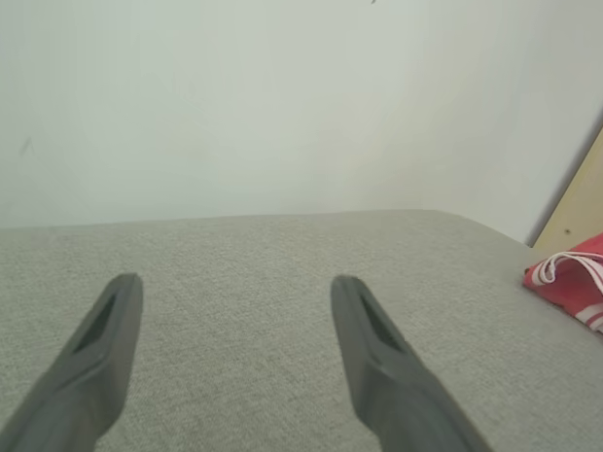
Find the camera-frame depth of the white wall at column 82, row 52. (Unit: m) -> 0.409 m.
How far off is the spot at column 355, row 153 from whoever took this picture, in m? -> 0.726 m.
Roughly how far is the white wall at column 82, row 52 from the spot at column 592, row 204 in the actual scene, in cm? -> 118.4 cm.
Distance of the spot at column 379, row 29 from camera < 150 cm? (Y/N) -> Y.
